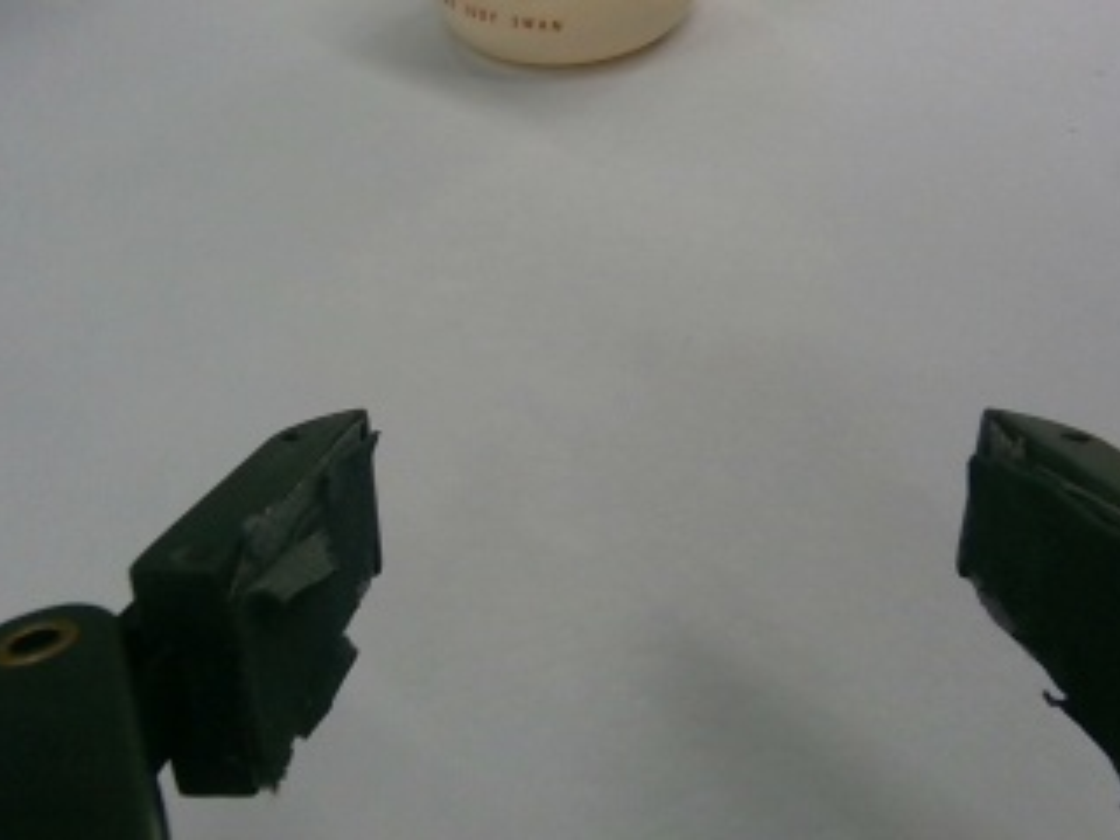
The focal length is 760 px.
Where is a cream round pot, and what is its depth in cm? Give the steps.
Position in the image: (575, 40)
Edges: (456, 33), (663, 33)
Span in the image = 663 - 456 = 207 px
Actual span ≈ 7.5 cm
Distance = focal length * actual span / span in the image = 760 * 7.5 / 207 = 27.5 cm
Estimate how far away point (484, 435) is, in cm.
18.1
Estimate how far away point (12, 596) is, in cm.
16.3
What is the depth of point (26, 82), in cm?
29.3
